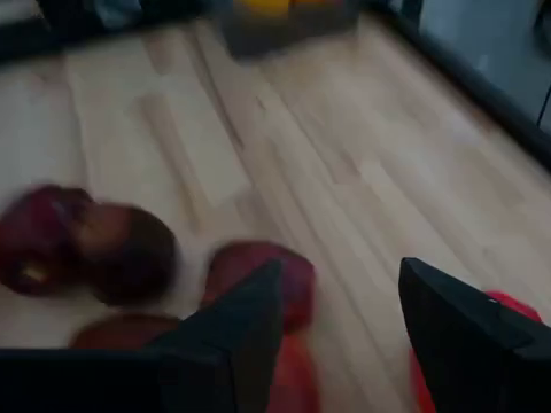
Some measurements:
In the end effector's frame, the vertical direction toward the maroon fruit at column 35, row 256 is down.
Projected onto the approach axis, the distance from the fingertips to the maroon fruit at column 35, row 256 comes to 12.4 centimetres.
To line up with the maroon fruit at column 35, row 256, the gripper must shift left.
